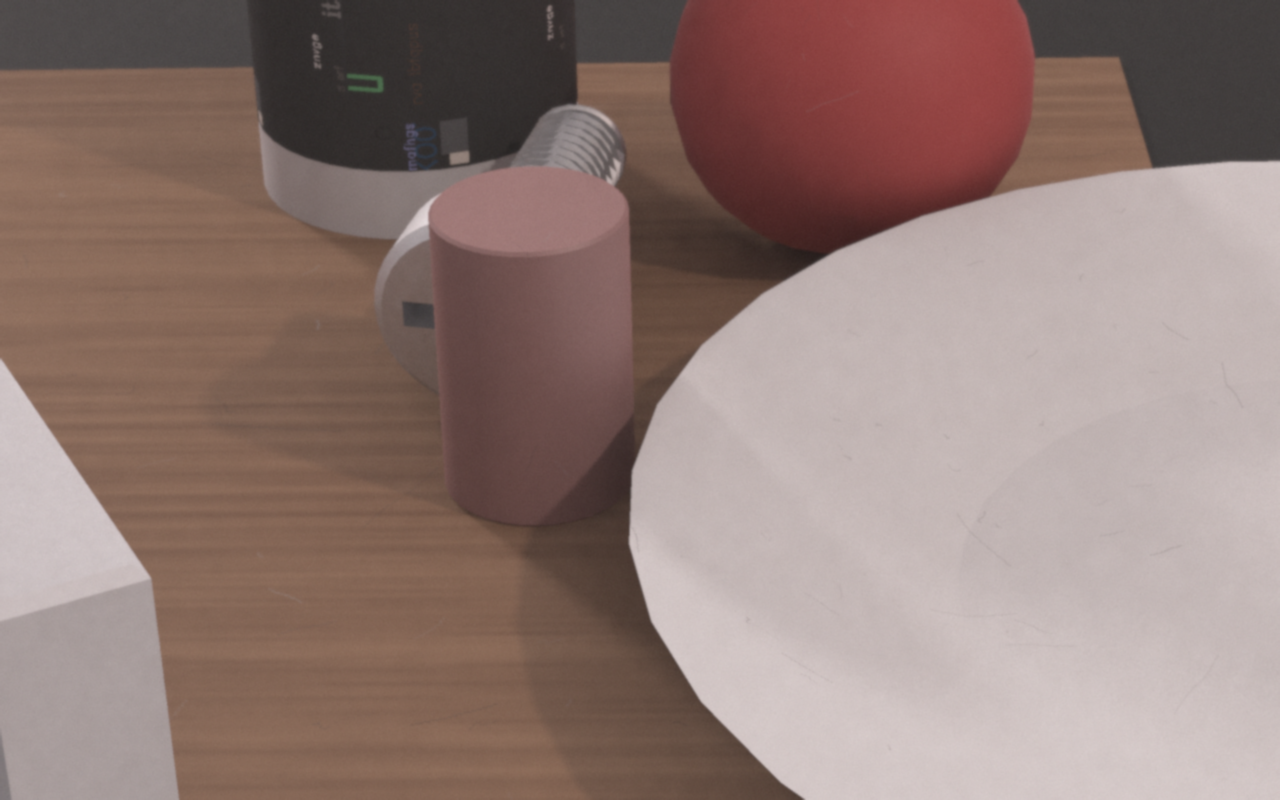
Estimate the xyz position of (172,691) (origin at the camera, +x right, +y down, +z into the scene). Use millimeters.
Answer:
(-72, 45, 454)

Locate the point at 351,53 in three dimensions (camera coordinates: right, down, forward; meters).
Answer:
(-0.056, -0.067, 0.569)

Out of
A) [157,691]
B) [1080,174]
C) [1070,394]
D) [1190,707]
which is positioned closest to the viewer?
[157,691]

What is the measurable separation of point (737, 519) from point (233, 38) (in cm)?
26.7

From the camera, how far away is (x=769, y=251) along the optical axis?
57.9cm

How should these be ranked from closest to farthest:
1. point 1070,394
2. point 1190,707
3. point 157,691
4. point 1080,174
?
point 157,691, point 1190,707, point 1070,394, point 1080,174

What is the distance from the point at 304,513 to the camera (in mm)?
498

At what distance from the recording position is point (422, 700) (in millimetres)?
451

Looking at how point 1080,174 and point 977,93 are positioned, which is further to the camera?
point 1080,174

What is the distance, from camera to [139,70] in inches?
26.14

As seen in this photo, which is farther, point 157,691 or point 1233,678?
point 1233,678

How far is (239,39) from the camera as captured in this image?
683 millimetres

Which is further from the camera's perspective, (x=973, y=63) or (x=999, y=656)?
(x=973, y=63)

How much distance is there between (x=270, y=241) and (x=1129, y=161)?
0.179 metres

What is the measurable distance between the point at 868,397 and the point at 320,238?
5.45 inches

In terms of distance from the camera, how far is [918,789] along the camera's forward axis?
40.3 cm

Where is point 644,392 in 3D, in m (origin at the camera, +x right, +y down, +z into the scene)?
(0.001, -0.001, 0.532)

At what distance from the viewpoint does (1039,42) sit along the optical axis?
26.41 inches

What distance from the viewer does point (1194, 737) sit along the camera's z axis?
0.431m

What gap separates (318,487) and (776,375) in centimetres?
8.1

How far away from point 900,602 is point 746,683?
0.157ft

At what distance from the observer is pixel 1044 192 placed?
1.802ft

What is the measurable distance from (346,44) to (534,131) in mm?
40
